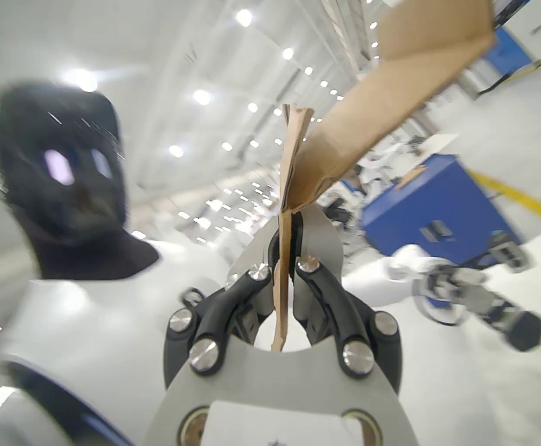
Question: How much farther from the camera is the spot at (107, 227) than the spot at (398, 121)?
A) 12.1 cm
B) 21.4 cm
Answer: B

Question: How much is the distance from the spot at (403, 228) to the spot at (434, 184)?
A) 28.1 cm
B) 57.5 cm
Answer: A

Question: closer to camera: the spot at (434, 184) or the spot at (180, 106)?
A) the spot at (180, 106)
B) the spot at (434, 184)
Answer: B

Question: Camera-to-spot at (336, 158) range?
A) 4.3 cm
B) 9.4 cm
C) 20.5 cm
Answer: B

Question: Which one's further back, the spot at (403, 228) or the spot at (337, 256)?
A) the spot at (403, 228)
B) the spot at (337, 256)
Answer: A

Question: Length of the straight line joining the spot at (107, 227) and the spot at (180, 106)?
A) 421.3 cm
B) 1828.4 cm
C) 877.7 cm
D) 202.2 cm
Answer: A

